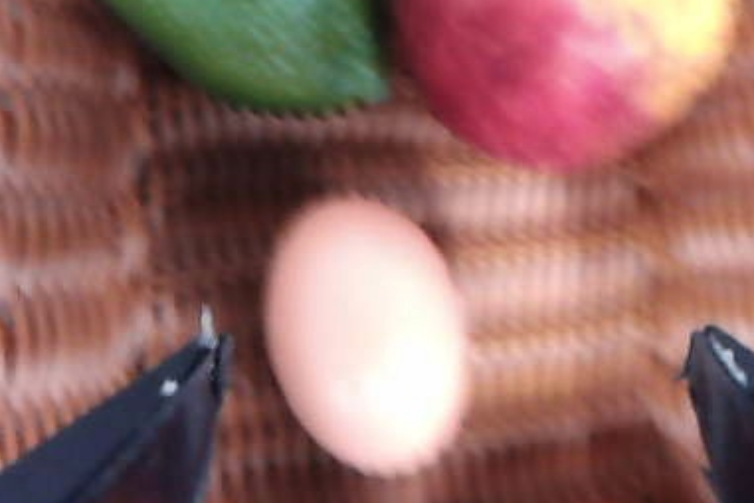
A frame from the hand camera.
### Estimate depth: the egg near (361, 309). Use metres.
0.190 m.

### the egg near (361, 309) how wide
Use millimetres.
43 mm.

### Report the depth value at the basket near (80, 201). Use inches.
8.0 in.

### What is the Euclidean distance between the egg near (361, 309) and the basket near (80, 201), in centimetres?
7.0 cm.

